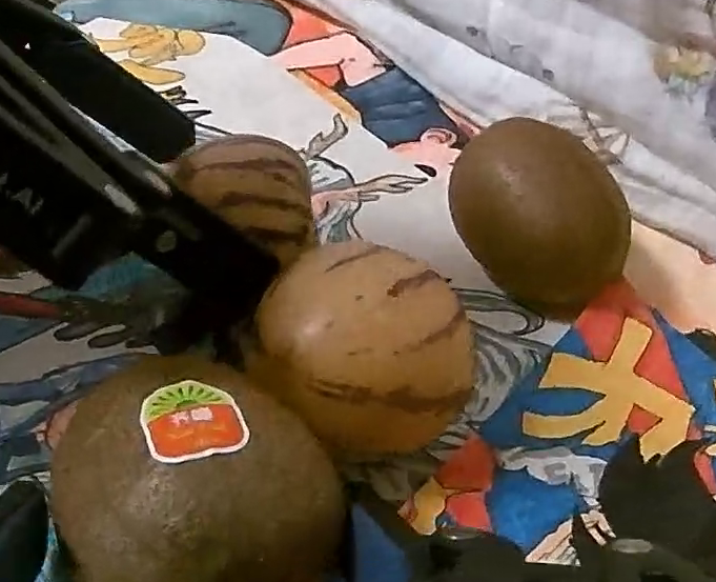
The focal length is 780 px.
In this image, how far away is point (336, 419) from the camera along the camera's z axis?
0.16 meters

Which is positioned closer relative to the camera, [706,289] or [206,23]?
[706,289]

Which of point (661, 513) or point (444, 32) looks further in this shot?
point (444, 32)

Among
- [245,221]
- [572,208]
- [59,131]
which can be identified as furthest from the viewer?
[572,208]

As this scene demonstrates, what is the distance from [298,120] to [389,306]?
0.15 metres

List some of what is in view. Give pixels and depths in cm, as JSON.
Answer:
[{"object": "stickered kiwi", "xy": [196, 512], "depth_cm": 11.5}]

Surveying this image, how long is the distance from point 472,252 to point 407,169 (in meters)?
0.06

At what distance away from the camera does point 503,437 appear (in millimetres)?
203

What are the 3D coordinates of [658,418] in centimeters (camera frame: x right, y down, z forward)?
(9.0, 3.6, 21.9)

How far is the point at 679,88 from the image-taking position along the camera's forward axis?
0.27 meters

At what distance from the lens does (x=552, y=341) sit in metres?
0.23

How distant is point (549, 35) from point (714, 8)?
69mm

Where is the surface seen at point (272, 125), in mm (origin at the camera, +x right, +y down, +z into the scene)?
(-32, -63, 297)

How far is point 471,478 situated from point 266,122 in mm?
166

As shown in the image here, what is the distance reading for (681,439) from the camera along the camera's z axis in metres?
0.21

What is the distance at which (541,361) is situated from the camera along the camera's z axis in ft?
0.74

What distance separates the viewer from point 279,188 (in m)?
0.20

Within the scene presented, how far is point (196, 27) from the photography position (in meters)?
0.33
